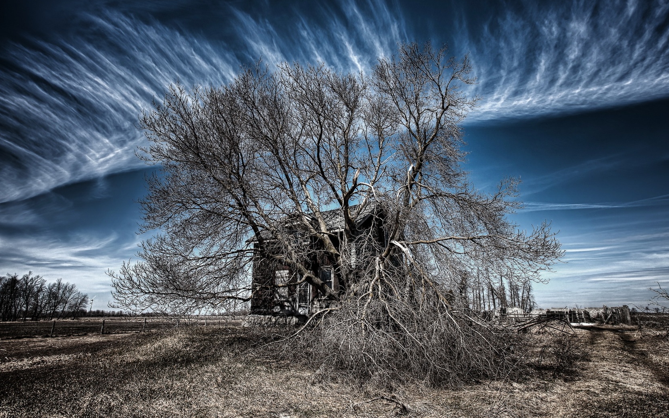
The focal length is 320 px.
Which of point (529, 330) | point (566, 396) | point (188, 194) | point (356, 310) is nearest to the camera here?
point (566, 396)

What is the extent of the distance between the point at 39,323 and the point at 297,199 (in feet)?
151

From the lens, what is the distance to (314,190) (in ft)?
36.4

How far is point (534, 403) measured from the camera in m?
5.44

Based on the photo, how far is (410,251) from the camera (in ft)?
30.7

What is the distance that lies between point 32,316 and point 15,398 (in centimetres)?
6923

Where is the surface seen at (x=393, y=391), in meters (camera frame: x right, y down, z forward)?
(1.17, 3.56, 6.34)

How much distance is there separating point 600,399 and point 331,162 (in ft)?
28.4

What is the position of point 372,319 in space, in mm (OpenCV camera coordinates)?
(924, 2588, 7620)

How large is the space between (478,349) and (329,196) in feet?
20.6

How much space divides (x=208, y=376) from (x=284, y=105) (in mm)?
7855

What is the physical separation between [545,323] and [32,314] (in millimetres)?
77096

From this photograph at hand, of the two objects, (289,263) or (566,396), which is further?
(289,263)

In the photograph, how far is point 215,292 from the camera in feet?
31.0

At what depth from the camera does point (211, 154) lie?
9.47m

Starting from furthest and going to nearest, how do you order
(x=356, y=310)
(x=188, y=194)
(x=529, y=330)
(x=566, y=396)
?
1. (x=529, y=330)
2. (x=188, y=194)
3. (x=356, y=310)
4. (x=566, y=396)

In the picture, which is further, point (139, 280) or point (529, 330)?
point (529, 330)

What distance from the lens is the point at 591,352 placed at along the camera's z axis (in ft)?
33.2

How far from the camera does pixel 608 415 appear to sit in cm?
475

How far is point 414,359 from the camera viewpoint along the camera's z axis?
274 inches

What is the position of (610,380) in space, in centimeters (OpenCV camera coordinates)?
(594, 368, 669)

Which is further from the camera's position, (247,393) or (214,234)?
(214,234)

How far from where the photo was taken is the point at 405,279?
867 centimetres
